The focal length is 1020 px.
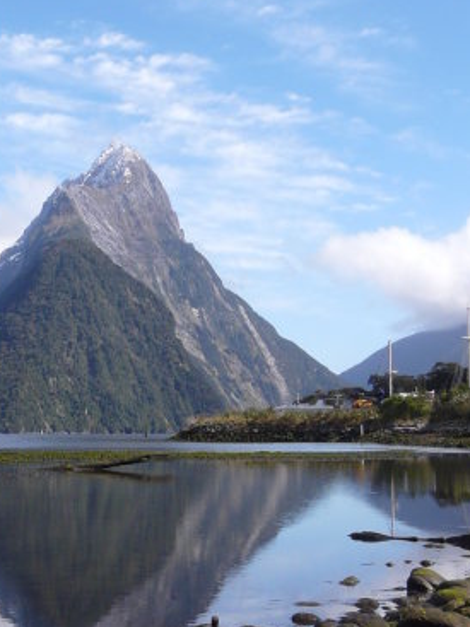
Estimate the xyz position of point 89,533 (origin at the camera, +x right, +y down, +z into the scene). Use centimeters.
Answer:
(-667, 1017, 4634)

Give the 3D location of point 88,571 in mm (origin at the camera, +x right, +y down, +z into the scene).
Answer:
(-5184, 9140, 35599)

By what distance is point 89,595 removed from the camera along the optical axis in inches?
1220

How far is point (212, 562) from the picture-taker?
38.9 m

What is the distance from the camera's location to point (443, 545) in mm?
43850

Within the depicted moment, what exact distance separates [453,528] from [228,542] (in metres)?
11.9

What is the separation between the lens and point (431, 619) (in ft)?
76.4

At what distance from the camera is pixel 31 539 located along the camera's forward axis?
4410cm

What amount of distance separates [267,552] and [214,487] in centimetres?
3314

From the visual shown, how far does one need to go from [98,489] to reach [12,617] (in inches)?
1767

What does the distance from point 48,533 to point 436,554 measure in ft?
55.9

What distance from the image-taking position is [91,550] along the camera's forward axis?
40.7 metres

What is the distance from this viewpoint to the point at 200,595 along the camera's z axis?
1256 inches

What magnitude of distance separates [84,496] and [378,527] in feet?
72.7

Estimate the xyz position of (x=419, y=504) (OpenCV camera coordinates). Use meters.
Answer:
(10.97, 11.64, 63.00)

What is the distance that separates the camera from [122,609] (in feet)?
95.4

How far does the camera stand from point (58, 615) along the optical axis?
27.7 metres

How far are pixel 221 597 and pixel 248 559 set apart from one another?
28.3ft
